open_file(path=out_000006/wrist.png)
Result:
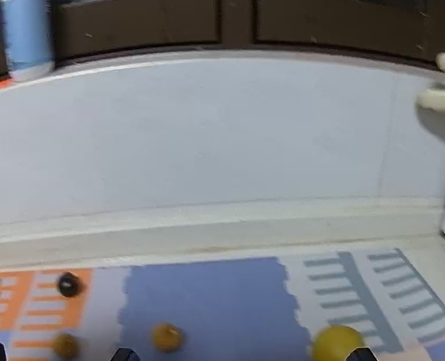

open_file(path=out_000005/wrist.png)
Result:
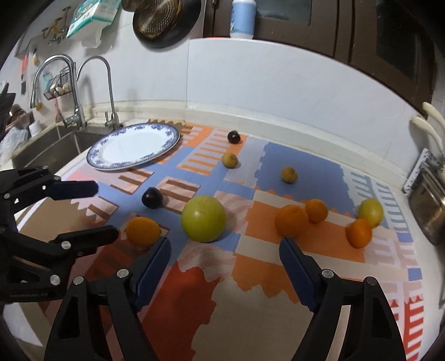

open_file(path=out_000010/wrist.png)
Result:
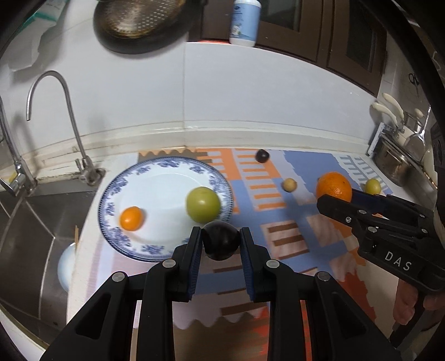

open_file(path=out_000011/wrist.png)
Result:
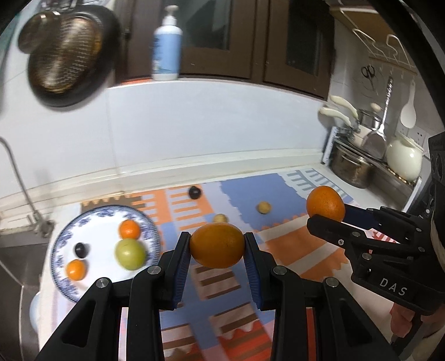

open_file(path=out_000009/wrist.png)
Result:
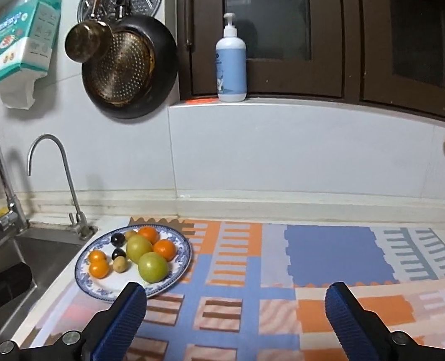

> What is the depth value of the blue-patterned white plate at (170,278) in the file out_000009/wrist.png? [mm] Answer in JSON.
{"answer_mm": 368}
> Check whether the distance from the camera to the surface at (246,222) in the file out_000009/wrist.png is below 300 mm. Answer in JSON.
{"answer": false}
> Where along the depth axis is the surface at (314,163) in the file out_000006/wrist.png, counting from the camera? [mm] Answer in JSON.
{"answer_mm": 447}
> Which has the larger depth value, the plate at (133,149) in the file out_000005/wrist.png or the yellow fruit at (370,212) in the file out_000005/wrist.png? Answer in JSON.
{"answer": "plate"}
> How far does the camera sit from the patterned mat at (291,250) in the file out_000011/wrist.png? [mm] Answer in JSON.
{"answer_mm": 283}
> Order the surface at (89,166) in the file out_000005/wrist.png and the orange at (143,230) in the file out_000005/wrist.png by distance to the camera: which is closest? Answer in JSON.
{"answer": "orange at (143,230) in the file out_000005/wrist.png"}
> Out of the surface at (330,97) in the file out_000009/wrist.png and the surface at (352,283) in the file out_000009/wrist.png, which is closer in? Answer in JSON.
{"answer": "surface at (352,283) in the file out_000009/wrist.png"}
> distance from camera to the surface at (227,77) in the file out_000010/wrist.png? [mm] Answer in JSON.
{"answer_mm": 307}
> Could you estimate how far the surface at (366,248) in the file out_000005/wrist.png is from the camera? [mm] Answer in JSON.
{"answer_mm": 178}
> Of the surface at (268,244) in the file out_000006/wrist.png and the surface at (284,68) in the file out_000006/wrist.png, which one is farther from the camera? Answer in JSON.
{"answer": "surface at (268,244) in the file out_000006/wrist.png"}
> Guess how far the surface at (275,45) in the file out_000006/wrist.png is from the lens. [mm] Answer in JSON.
{"answer_mm": 445}
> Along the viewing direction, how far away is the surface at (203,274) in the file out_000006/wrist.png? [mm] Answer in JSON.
{"answer_mm": 411}
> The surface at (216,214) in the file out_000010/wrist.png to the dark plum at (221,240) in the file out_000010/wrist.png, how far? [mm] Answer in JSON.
{"answer_mm": 118}
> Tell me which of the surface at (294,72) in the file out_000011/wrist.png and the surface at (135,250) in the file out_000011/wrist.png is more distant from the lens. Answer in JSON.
{"answer": "surface at (294,72) in the file out_000011/wrist.png"}
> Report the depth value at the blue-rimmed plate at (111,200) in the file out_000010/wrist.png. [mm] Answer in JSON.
{"answer_mm": 240}
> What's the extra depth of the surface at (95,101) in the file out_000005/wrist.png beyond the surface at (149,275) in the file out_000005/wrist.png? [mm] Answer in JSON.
{"answer_mm": 430}
